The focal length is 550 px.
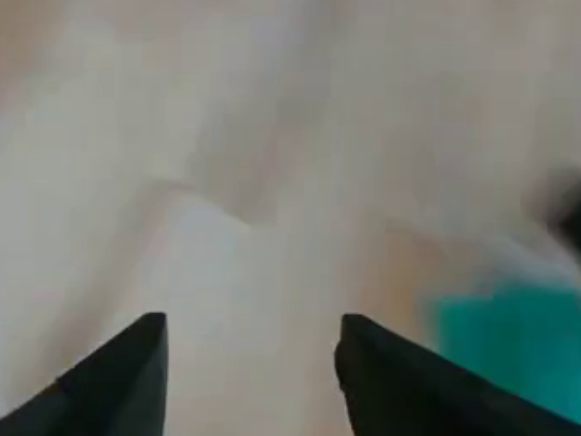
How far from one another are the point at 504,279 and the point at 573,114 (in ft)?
0.330

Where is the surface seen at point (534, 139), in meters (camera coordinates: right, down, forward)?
(0.109, -0.035, 0.271)

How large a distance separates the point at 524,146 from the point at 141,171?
0.177 m

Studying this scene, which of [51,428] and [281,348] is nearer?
[51,428]

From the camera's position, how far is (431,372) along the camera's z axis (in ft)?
0.267

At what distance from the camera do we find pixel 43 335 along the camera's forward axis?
154 millimetres

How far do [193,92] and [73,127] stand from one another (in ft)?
0.152

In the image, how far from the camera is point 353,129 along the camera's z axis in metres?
0.227

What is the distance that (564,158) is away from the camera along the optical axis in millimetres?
276

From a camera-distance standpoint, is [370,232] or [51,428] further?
[370,232]

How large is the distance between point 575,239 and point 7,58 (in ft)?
0.621

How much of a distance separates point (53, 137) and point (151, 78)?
0.042 meters

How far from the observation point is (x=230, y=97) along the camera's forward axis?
0.206 meters

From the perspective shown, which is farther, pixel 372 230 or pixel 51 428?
pixel 372 230

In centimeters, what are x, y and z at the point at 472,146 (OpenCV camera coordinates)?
(7.7, -3.1, 25.3)

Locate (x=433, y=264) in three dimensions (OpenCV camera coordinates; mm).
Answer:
(55, 19, 226)

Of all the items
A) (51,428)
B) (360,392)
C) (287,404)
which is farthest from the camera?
(287,404)

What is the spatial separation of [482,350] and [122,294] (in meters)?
0.137

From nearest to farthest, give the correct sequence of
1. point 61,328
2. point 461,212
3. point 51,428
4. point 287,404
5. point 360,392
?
point 51,428 → point 360,392 → point 61,328 → point 287,404 → point 461,212

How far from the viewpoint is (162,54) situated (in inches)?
7.81

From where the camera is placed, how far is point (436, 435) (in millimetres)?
72

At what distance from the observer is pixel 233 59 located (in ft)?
0.693

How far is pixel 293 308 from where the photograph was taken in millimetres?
193
